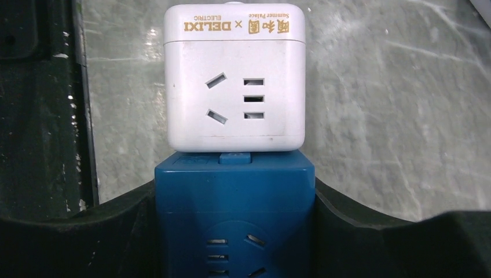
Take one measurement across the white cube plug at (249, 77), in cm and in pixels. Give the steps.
Real span ~ 5.4 cm
Endpoints: (165, 77), (304, 77)
Span in the image = 304 - 165 = 139 px
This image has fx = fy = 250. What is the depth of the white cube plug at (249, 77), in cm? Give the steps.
Distance from the camera = focal length * real span / span in the image = 250 * 5.4 / 139 = 9.7 cm
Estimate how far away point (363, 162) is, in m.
0.157
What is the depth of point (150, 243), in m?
0.092
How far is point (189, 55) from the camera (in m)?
0.094
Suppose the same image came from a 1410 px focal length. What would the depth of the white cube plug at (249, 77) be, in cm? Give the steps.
Distance from the camera = focal length * real span / span in the image = 1410 * 5.4 / 139 = 54.8 cm
